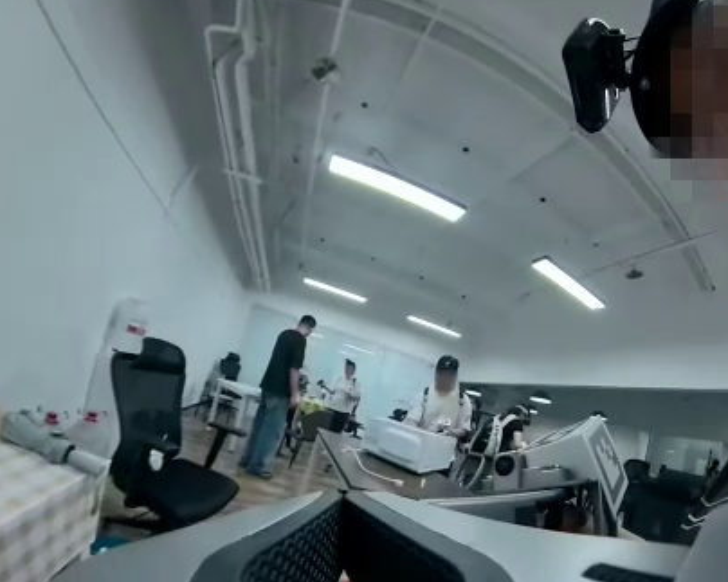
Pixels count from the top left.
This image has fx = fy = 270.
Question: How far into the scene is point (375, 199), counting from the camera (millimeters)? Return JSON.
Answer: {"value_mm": 3598}

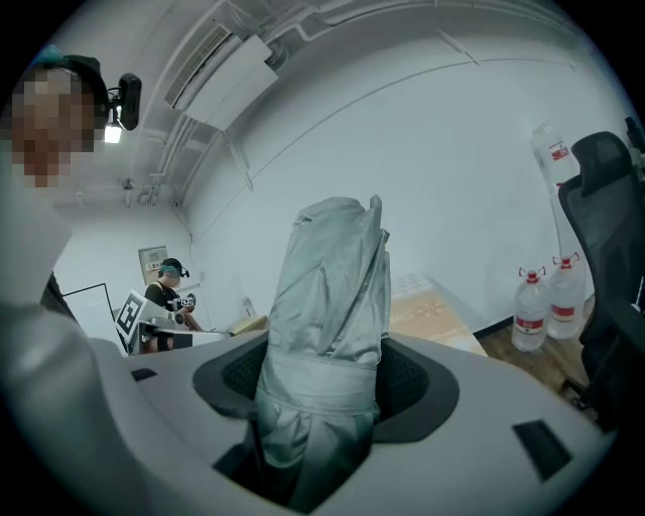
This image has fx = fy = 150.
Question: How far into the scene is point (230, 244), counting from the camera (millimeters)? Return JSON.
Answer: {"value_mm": 1707}

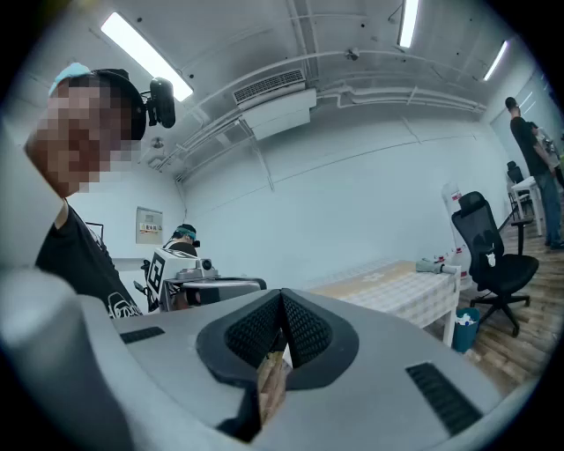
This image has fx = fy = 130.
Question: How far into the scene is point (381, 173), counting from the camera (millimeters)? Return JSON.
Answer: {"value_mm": 1466}

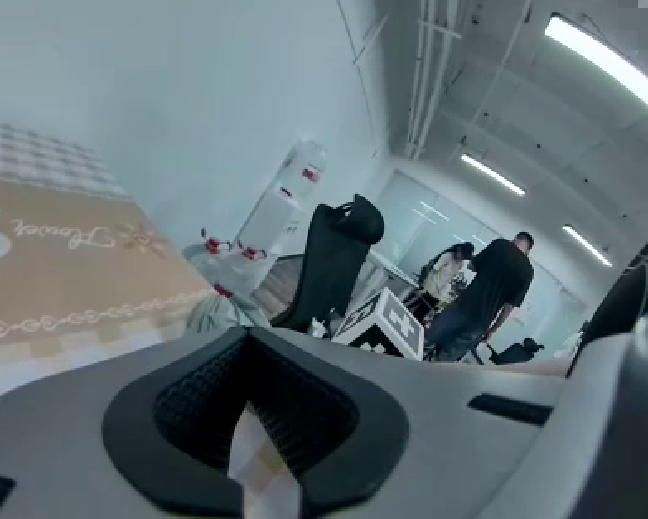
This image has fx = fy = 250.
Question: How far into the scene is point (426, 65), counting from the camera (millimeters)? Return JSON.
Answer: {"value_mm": 2003}

